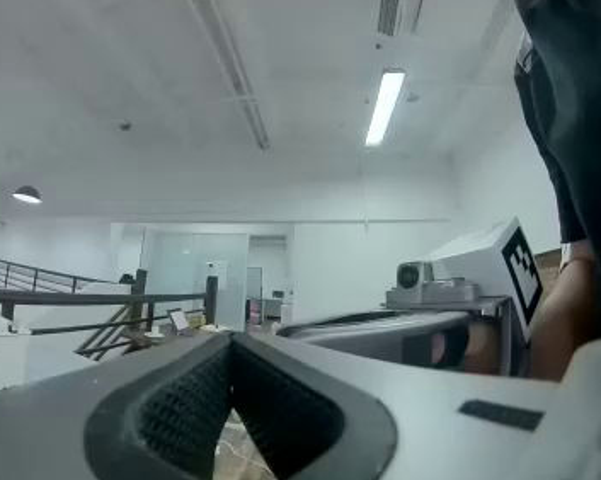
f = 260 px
camera-to-point at (x=128, y=188) distance (metres) = 4.03
the point at (x=172, y=120)/the point at (x=183, y=24) closer to camera = point at (x=183, y=24)
the point at (x=34, y=120) to the point at (x=429, y=38) straight line (metres) = 5.75
lens-to-point at (x=34, y=120) distance (metres) = 2.56
the point at (x=429, y=38) depth (from camera) (metres) = 1.78
the point at (x=96, y=242) distance from viewpoint (metres) = 4.24
